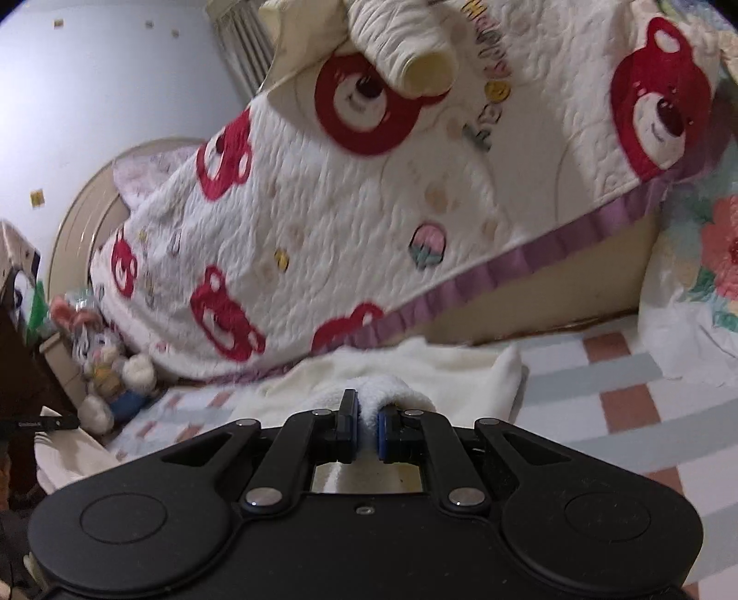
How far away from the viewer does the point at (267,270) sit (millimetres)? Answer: Roughly 680 mm.
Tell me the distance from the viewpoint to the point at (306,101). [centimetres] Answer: Roughly 51.7 cm.
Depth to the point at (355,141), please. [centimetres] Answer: Roughly 50.8 cm.
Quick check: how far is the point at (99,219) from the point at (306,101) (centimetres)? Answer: Roughly 139.9 cm.
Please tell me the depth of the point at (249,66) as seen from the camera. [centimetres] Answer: Roughly 214.6 cm.
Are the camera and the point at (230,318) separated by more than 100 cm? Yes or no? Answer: No.
